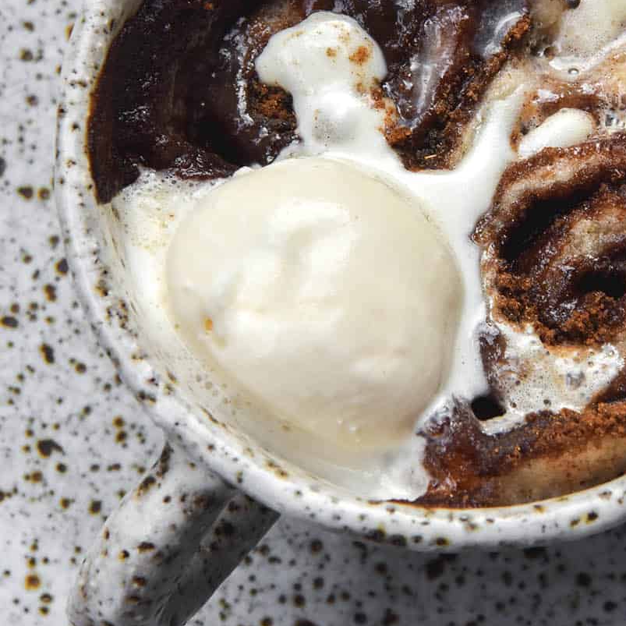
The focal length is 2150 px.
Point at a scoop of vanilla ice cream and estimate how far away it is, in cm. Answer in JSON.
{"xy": [320, 298], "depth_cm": 24.3}
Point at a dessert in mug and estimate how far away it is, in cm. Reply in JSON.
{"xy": [459, 161], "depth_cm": 25.1}
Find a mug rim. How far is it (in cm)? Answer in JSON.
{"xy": [602, 494], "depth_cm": 23.0}
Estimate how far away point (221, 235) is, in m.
0.243
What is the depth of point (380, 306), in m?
0.242
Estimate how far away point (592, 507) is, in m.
0.230
